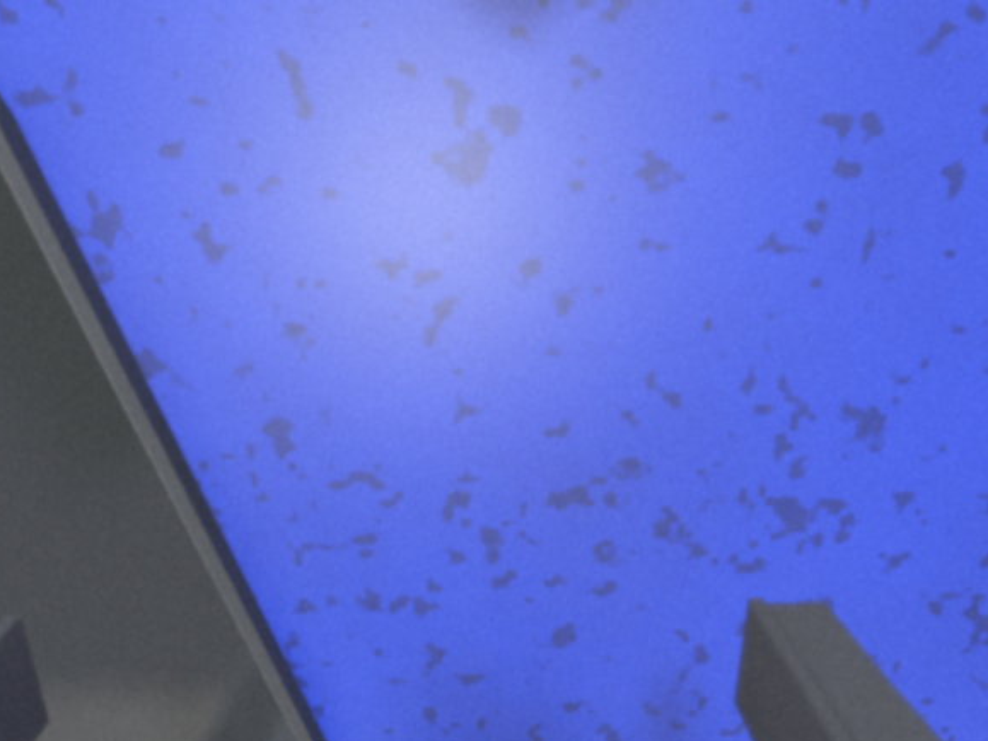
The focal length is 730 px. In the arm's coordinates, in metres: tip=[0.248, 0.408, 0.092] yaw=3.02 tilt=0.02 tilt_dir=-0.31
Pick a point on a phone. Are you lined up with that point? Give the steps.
Phone: at (98, 530)
Going straight down, the gripper lands at: (427, 475)
Offset right in the image ≈ -0.058 m
Offset up in the image ≈ -0.006 m
Image right, in the arm's axes = (cos(yaw), sin(yaw)) = (cos(3.02), sin(3.02)) = (-0.993, 0.121)
Image up, in the arm's axes = (-sin(yaw), cos(yaw)) = (-0.121, -0.993)
Move = offset right × image right + offset up × image up = -0.058 × (-0.993, 0.121) + (-0.006) × (-0.121, -0.993) = (0.058, -0.001) m
Target = tip + move = (0.248, 0.408) + (0.058, -0.001) = (0.306, 0.407) m
Distance to move = √(0.058² + (-0.001)²) = 0.058 m
Lined up (within 0.02 m)? 0.058 ≥ 0.02, so no
